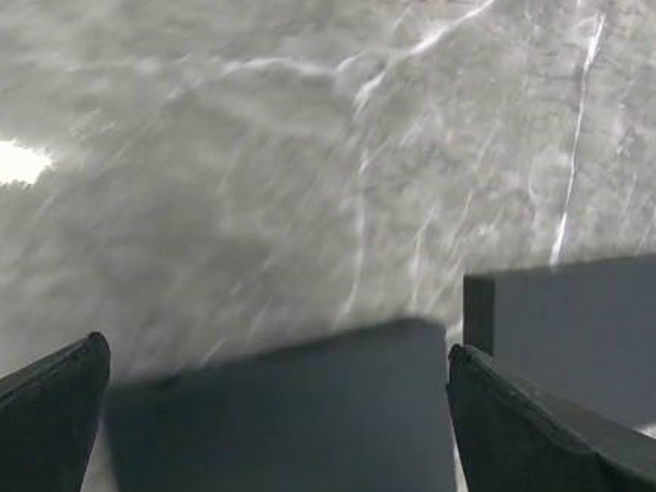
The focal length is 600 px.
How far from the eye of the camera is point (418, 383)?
0.914 ft

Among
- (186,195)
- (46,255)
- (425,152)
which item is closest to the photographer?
(46,255)

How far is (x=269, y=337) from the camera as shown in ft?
0.893

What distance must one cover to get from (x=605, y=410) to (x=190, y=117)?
27.1 centimetres

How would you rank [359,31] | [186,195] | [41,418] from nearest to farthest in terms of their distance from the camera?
[41,418] → [186,195] → [359,31]

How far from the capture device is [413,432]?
280mm

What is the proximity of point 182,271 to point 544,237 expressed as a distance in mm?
201

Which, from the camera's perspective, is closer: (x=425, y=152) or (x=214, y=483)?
(x=214, y=483)

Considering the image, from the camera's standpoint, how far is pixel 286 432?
0.829ft

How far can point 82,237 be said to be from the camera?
0.236 meters

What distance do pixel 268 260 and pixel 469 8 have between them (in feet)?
0.529

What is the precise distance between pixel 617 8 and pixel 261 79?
0.215m

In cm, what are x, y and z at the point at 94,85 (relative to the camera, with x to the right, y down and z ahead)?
(-9.2, -6.3, 23.4)

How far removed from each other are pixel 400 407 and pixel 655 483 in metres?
0.214

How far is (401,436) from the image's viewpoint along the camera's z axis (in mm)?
277

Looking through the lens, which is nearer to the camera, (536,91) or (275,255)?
(275,255)

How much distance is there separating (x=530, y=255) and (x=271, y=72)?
6.84 inches

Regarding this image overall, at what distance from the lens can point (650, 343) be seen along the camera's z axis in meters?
0.344

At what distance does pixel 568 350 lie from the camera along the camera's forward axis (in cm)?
31.7

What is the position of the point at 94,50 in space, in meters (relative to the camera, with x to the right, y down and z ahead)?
(-0.091, -0.076, 0.233)

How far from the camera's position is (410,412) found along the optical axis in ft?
0.913

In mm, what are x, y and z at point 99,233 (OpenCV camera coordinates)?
(-93, -5, 238)

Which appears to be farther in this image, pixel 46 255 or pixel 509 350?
pixel 509 350
